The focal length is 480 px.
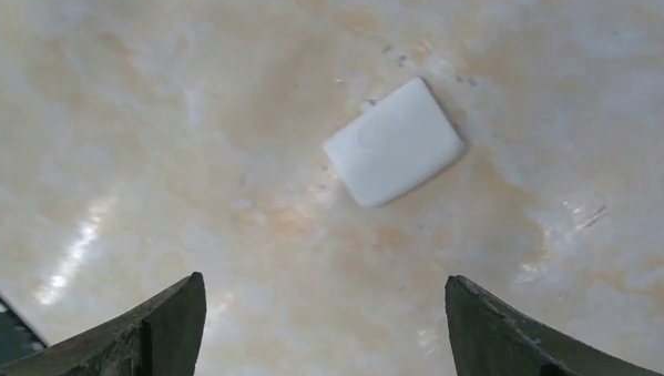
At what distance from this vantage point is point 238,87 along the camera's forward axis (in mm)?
214

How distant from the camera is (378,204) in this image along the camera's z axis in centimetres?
20.4

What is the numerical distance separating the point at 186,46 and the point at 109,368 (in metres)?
0.17

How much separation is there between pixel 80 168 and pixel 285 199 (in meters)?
0.12

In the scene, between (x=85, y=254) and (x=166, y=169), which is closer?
(x=166, y=169)

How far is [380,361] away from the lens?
221 millimetres

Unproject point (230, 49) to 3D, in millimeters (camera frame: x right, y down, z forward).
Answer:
(-44, -59, 211)

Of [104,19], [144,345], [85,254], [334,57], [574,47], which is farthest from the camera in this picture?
[85,254]

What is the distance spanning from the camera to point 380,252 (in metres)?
0.21

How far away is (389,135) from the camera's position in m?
0.19

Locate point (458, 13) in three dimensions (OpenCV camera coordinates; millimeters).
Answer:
(47, -64, 181)

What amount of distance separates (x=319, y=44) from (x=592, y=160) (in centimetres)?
11.4

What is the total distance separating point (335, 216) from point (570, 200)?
9.5 cm

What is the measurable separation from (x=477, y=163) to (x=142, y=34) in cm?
15.9

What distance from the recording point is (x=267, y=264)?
0.23 metres

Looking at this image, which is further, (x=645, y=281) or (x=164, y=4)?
(x=164, y=4)

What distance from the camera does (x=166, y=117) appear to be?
228 millimetres

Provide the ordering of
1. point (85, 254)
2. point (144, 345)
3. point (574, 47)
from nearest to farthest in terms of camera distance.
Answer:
point (144, 345) < point (574, 47) < point (85, 254)

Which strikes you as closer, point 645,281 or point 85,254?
point 645,281

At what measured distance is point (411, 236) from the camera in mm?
204

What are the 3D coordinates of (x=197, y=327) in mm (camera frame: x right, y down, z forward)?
(-39, 41, 138)

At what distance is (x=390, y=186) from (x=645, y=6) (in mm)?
108

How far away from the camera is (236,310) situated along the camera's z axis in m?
0.24
